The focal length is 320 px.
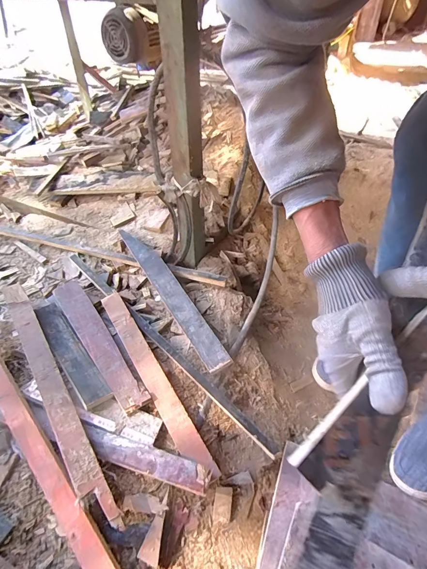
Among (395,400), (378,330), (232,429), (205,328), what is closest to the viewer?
(395,400)

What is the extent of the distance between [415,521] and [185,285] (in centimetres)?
55.0

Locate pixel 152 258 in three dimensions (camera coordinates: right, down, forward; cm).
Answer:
(-13.7, -5.8, 70.7)

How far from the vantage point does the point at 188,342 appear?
2.017ft

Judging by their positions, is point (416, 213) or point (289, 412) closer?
point (416, 213)

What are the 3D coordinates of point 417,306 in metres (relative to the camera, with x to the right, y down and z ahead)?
(0.184, 0.020, 0.286)

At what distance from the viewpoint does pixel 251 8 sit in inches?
9.51

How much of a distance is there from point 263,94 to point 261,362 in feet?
1.518

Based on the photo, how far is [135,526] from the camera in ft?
1.391

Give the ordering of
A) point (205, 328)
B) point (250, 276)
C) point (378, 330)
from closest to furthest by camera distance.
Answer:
point (378, 330), point (205, 328), point (250, 276)

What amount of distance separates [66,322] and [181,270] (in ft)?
0.841

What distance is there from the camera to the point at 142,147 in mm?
1012

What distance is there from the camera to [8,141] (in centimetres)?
121.0

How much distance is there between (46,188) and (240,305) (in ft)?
2.066

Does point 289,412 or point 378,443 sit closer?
point 378,443

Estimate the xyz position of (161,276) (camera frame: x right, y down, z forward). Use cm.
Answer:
(-11.2, -1.7, 67.7)

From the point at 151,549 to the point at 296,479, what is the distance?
227mm

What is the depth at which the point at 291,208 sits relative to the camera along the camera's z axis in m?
0.305

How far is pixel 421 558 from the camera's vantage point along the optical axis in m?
0.415

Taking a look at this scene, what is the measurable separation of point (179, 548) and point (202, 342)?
29.8 cm

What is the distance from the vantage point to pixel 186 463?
0.449 m

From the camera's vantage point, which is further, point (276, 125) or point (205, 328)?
point (205, 328)

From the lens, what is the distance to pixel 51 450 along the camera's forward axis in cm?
45.3
